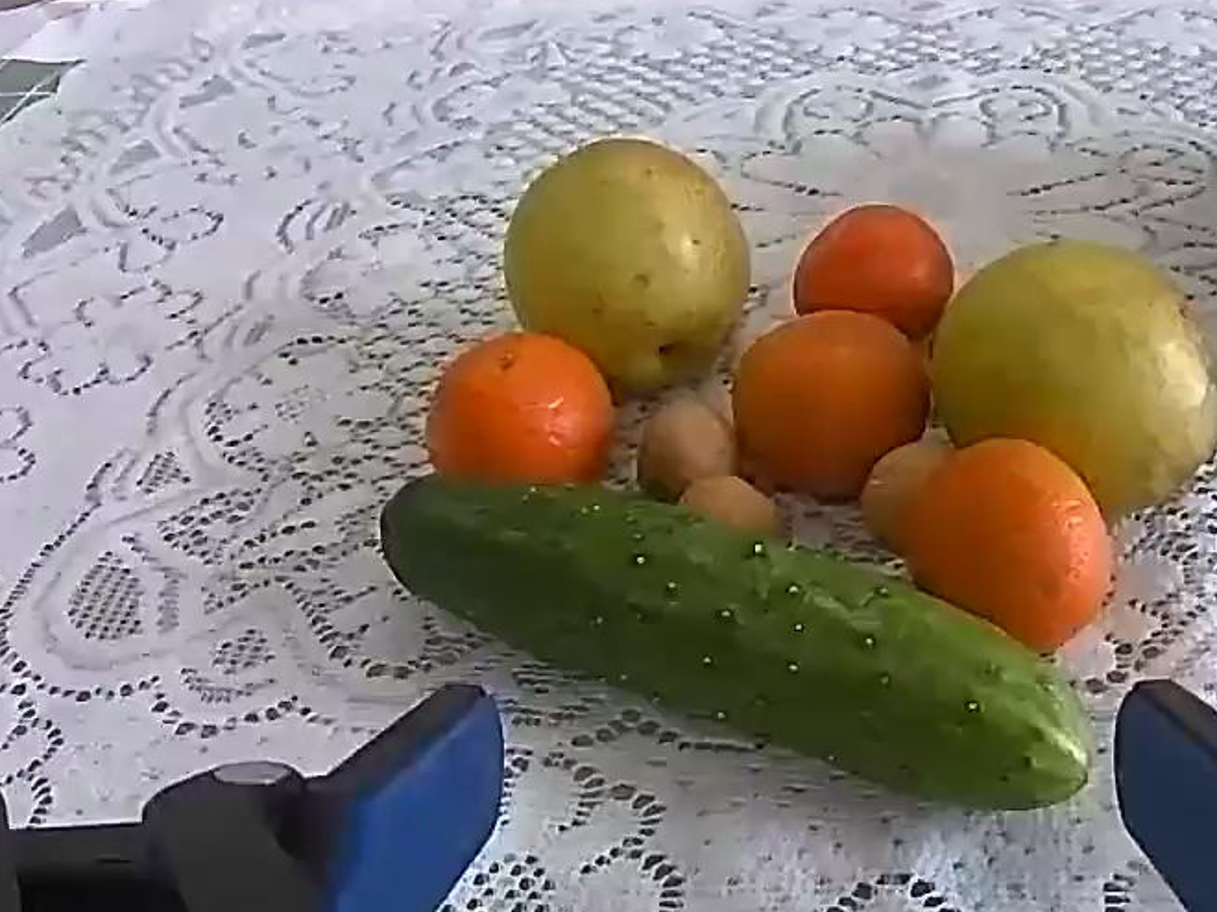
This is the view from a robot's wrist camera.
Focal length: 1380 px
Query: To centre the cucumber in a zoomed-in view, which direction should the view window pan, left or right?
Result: right
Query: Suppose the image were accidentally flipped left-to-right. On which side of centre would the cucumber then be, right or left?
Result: left
